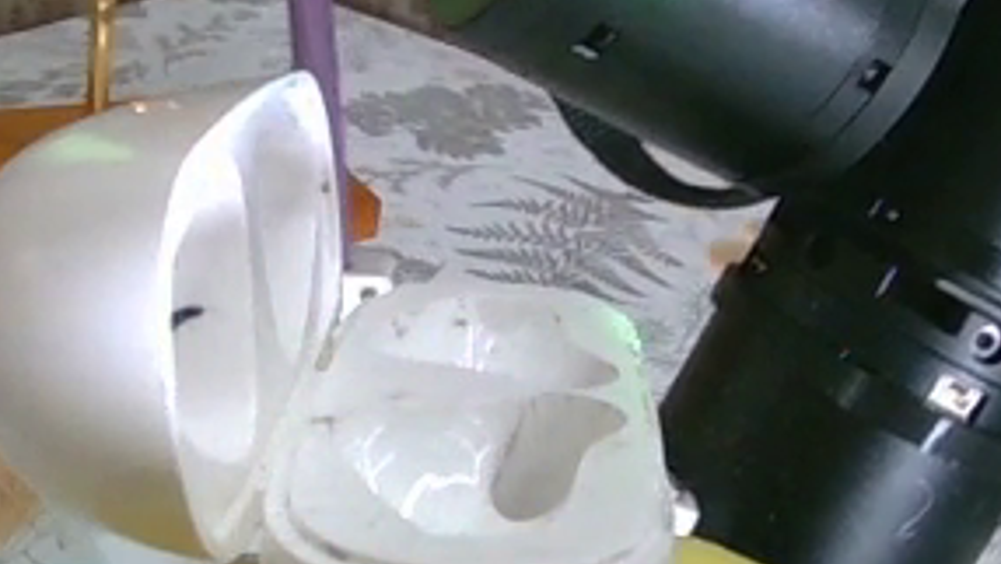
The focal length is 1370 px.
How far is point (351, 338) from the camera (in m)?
0.079
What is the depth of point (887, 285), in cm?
20.6
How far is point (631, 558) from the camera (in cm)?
6.1
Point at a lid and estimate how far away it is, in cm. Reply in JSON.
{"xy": [155, 253], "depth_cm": 7.0}
